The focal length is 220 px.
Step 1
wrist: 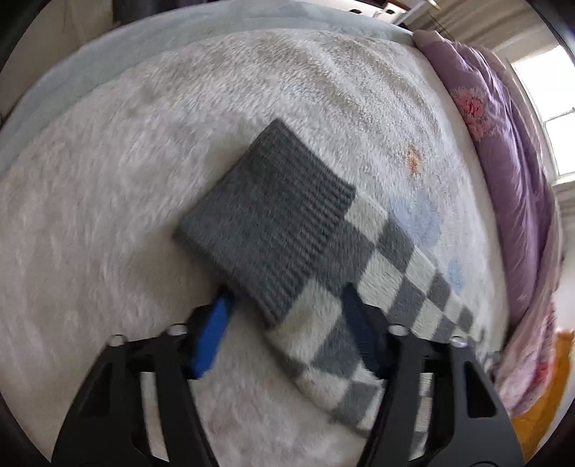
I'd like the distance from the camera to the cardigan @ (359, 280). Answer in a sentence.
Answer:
It's about 14.7 cm away.
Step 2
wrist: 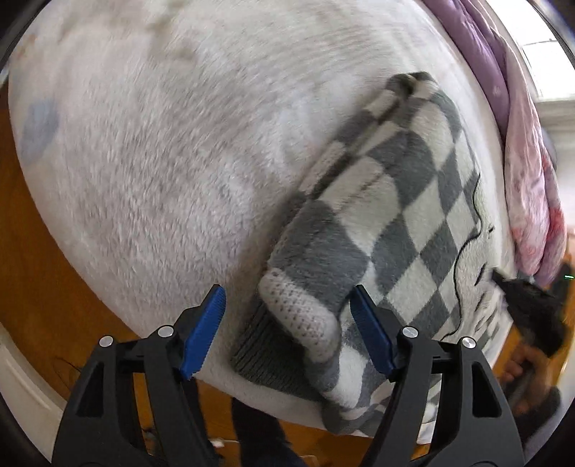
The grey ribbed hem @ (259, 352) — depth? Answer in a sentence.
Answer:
It's 14.1 cm away.
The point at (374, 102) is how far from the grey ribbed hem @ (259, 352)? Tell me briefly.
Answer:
Estimated: 24.0 cm.
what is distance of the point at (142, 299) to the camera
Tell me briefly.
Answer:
About 12.0 cm from the camera.
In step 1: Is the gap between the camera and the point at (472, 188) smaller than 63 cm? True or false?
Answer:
true
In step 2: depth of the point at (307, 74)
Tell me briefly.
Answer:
Maybe 15.7 cm.
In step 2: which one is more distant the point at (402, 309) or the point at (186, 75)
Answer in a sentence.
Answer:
I think the point at (402, 309).
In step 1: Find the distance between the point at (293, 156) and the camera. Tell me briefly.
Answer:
Roughly 13.5 cm from the viewpoint.
